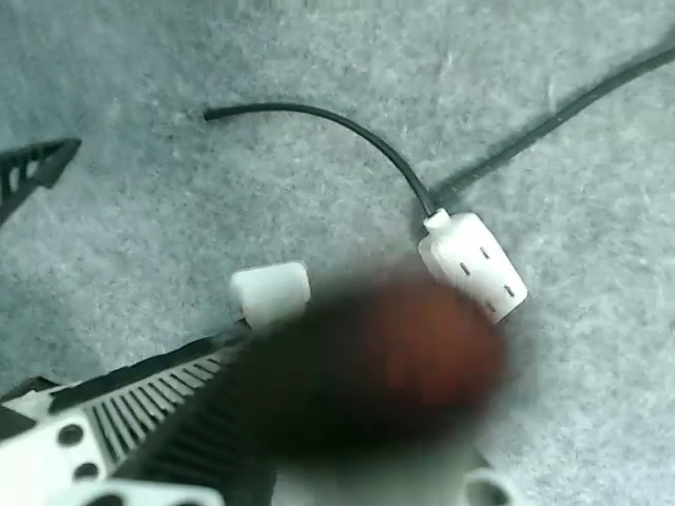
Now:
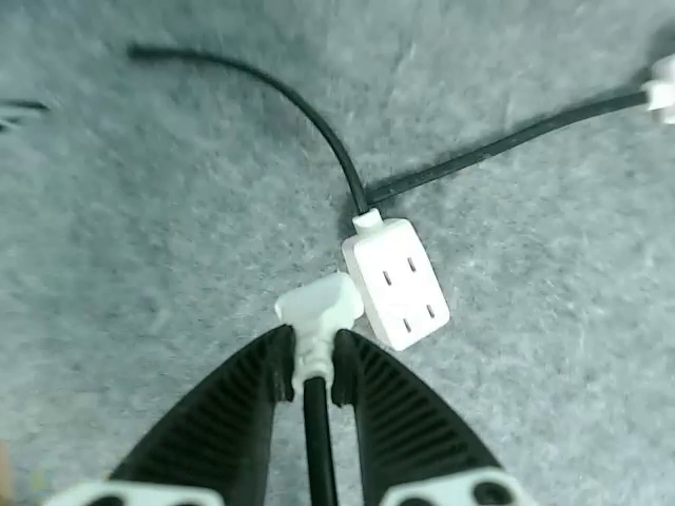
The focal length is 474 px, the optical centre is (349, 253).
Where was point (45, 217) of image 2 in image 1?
[165, 269]
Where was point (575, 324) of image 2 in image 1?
[650, 277]
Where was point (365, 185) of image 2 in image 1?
[428, 188]
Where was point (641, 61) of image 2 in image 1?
[673, 15]
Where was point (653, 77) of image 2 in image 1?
out of view
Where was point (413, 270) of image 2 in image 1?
[487, 257]
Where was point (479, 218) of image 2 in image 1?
[539, 197]
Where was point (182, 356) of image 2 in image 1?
hidden
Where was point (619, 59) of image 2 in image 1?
[649, 20]
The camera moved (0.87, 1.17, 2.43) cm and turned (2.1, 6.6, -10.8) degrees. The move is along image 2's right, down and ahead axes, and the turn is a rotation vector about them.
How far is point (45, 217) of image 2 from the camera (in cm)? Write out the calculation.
Match in image 1: (165, 269)
Lens distortion: small
Corrected for the turn = (165, 269) rotated by (-2.1, -6.6, 10.8) degrees = (98, 246)
Disparity in x = 98 - 45 = 53 px
Pixels from centre = 98 - 349 = -251 px
Depth = (focal length × move right - pixels from centre × move ahead) / disparity = (474 × 0.87 - (-251) × 2.43) / 53 = (412.38 - (-609.93)) / 53 = 1022.31 / 53 = 19.3 cm
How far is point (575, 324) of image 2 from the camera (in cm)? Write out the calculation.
Match in image 1: (650, 277)
Lens distortion: small
Corrected for the turn = (650, 277) rotated by (-2.1, -6.6, 10.8) degrees = (569, 340)
Disparity in y = 340 - 324 = 16 px
Pixels from centre = 340 - 253 = 87 px
Depth = (focal length × move down - pixels from centre × move ahead) / disparity = (474 × 1.17 - 87 × 2.43) / 16 = (554.58 - 211.41) / 16 = 343.17 / 16 = 21.4 cm
